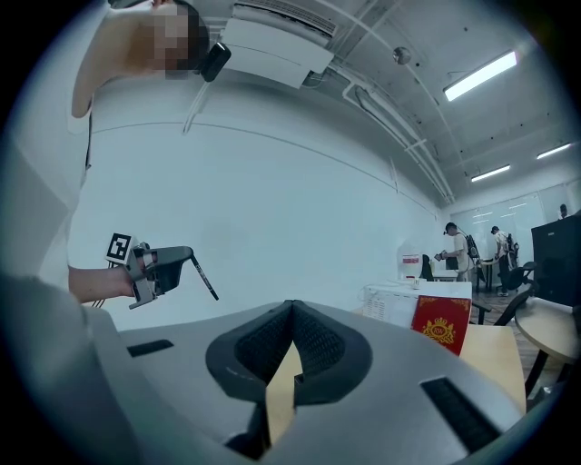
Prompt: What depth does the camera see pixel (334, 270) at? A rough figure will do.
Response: It's roughly 1051 millimeters from the lens.

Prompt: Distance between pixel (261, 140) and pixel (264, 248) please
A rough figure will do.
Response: Estimated: 861 millimeters.

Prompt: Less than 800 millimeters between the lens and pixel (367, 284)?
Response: no

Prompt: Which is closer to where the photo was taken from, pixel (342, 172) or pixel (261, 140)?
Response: Pixel (261, 140) is nearer.

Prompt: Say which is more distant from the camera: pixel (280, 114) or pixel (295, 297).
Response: Pixel (280, 114) is deeper.

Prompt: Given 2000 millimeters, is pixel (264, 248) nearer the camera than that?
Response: yes

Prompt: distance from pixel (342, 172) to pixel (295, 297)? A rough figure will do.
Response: Roughly 1238 millimeters in a straight line.

